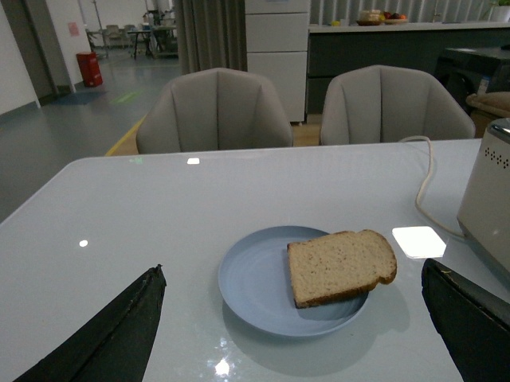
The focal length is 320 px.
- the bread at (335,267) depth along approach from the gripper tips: 22.9 centimetres
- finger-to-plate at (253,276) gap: 35.3 centimetres
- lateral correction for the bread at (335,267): right: 9.5 centimetres
